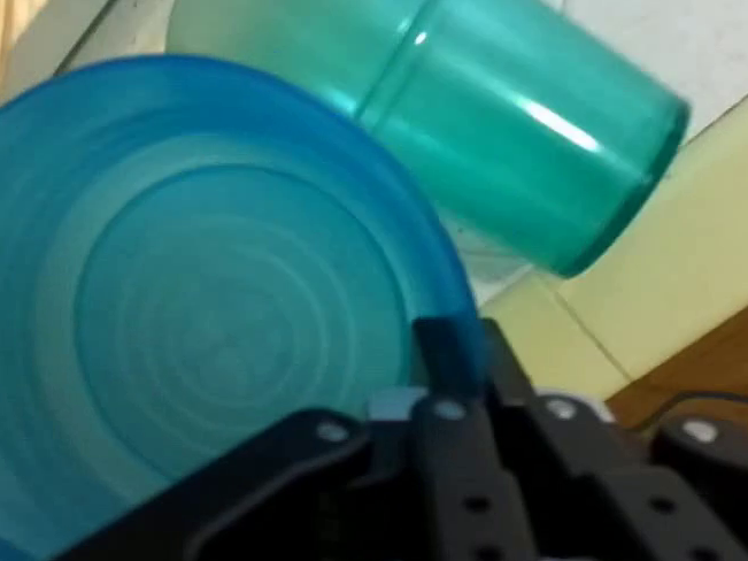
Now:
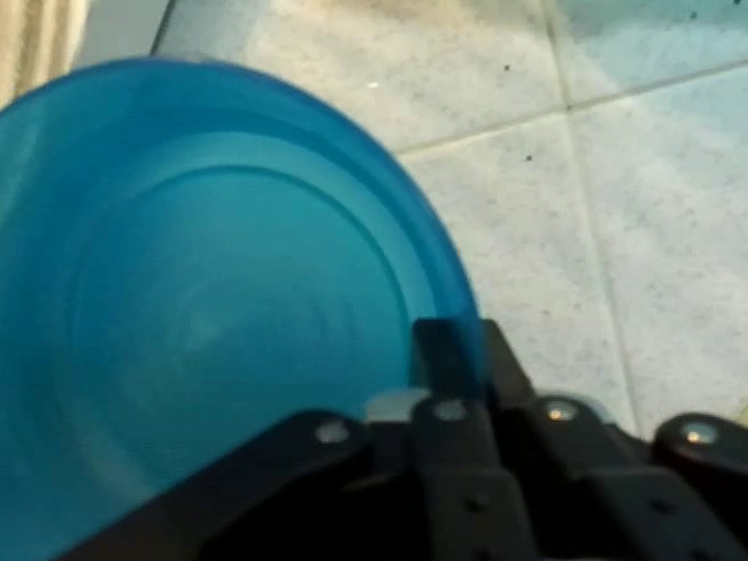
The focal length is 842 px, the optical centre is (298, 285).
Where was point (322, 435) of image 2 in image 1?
on the gripper
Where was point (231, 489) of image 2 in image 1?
on the gripper
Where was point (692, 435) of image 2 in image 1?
on the gripper
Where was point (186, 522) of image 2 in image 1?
on the gripper
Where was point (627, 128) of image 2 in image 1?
hidden
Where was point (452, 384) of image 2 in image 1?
on the gripper
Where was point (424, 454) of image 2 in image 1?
on the gripper
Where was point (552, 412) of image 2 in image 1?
on the gripper
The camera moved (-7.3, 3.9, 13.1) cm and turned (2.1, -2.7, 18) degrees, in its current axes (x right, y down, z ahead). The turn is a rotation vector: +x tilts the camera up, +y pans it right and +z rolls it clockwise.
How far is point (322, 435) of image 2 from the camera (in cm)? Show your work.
Match in image 1: it moves with the camera, so can't triangulate
Depth: about 11.9 cm
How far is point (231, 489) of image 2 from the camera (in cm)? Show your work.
Match in image 1: it moves with the camera, so can't triangulate
Depth: about 10.6 cm
